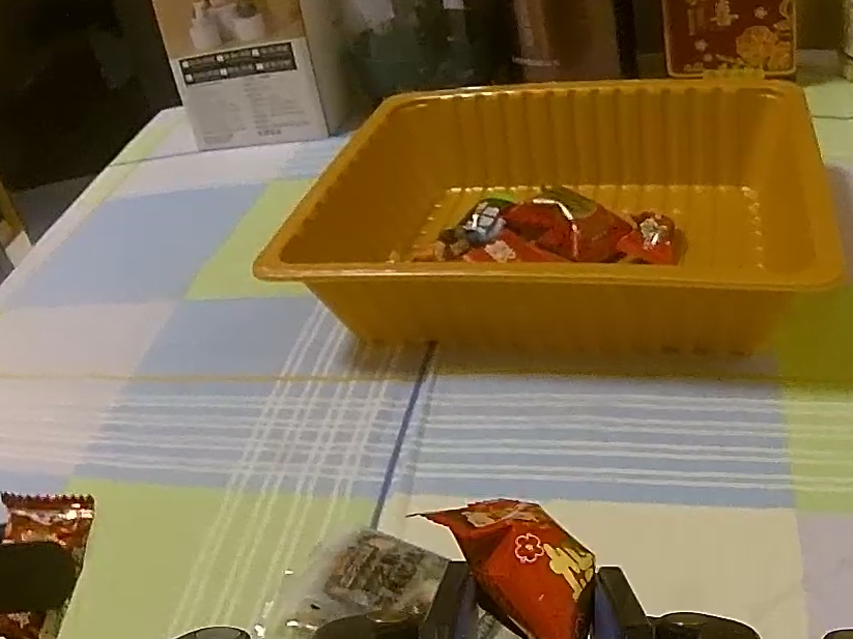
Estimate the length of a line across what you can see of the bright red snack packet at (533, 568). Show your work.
Real span ≈ 1.8 cm
Edges: (496, 602), (570, 535)
Span in the image = √((570 - 496)² + (602 - 535)²) = 100 px
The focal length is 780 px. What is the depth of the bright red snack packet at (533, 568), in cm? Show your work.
Distance = focal length × real span / span in the image = 780 × 1.8 / 100 = 14.0 cm
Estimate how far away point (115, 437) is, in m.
0.37
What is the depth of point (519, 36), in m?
0.56
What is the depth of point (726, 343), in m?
0.35
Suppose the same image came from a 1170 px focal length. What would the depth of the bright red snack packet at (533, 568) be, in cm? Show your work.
Distance = focal length × real span / span in the image = 1170 × 1.8 / 100 = 21.1 cm
